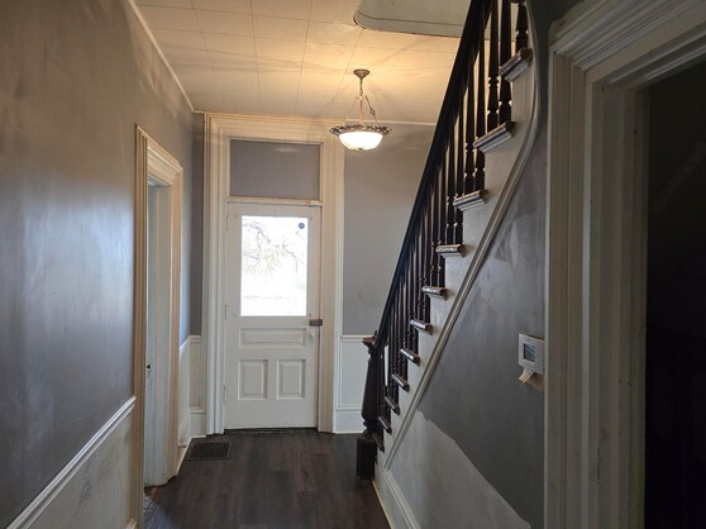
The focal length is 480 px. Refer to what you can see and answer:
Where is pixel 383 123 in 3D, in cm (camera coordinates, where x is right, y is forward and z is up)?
(26, 399, 118)

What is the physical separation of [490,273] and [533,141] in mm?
444

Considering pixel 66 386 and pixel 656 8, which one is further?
pixel 66 386

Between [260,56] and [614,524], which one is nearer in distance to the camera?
[614,524]

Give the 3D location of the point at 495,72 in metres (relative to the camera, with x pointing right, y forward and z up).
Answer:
(0.45, 1.52, 0.61)

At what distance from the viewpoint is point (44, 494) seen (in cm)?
135

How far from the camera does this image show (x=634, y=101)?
3.33ft

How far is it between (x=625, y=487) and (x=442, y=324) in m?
0.91

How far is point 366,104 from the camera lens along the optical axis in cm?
357

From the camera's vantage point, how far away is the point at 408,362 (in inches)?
93.3

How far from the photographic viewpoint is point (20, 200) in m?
1.17

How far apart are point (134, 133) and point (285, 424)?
9.01 ft

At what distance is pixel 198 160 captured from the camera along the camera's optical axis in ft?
12.3

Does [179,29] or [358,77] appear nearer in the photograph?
[179,29]

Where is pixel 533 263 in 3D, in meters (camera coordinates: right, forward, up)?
(0.46, 1.23, 0.00)

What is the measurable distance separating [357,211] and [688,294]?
2.77 metres

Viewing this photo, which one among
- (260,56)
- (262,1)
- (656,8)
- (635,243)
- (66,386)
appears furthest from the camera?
(260,56)

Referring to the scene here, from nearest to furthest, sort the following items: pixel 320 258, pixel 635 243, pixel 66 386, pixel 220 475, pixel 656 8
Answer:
pixel 656 8
pixel 635 243
pixel 66 386
pixel 220 475
pixel 320 258

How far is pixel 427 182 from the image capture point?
2.16m

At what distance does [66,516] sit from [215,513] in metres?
1.39

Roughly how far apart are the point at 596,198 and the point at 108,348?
178 cm

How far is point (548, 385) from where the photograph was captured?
112 cm

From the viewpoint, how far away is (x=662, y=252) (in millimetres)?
1476
